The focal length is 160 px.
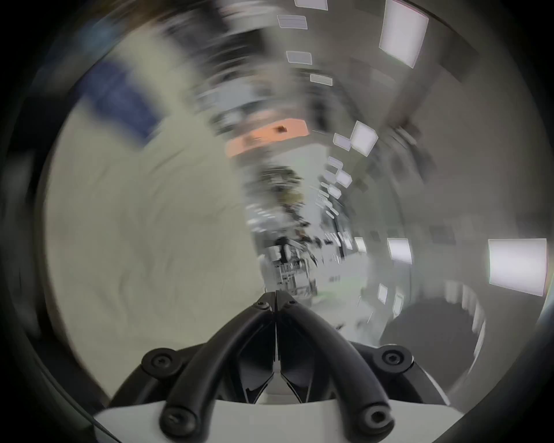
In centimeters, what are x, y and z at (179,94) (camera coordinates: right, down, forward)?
(-39.3, -51.3, 44.9)

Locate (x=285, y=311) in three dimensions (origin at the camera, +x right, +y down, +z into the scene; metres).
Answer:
(0.005, 0.049, 0.080)

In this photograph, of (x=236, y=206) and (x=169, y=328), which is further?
(x=236, y=206)

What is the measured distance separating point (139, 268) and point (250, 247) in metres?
0.86

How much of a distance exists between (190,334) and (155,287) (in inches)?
8.15

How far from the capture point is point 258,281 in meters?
1.19

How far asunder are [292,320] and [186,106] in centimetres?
78.2

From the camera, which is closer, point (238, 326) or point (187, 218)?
point (238, 326)

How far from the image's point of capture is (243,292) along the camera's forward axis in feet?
2.86

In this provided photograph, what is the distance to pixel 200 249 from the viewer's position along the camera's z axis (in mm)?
550

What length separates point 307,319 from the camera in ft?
0.23

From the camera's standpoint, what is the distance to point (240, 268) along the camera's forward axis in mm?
881

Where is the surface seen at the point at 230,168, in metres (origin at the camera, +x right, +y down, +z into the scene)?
(-0.286, -0.324, 0.941)

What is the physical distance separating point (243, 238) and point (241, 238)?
0.05 m

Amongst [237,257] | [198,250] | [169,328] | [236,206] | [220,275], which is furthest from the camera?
[236,206]

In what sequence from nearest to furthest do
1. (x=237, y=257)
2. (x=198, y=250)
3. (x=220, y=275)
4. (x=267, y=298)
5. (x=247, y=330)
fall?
(x=247, y=330) < (x=267, y=298) < (x=198, y=250) < (x=220, y=275) < (x=237, y=257)

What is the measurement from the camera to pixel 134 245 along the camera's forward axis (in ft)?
0.92

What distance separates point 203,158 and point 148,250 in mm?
468

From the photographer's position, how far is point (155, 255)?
342 mm

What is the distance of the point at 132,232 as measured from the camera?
280mm

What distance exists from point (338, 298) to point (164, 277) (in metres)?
4.32

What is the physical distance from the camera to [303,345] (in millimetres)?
67

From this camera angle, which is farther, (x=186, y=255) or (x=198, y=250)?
(x=198, y=250)
